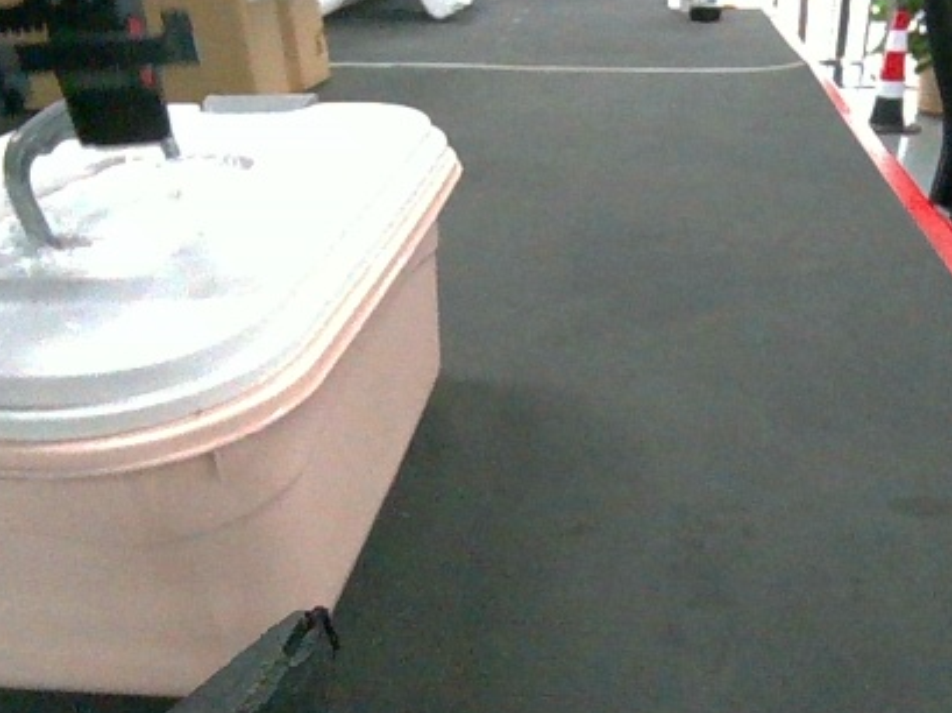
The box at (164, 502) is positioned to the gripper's left.
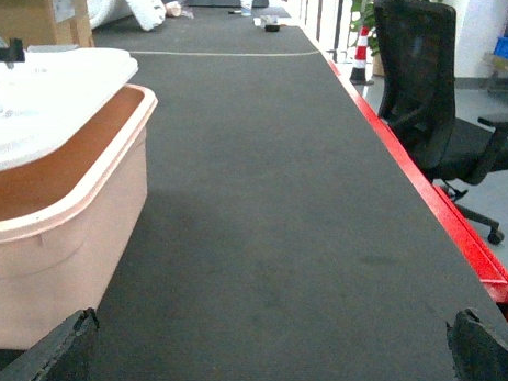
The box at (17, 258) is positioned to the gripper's left.
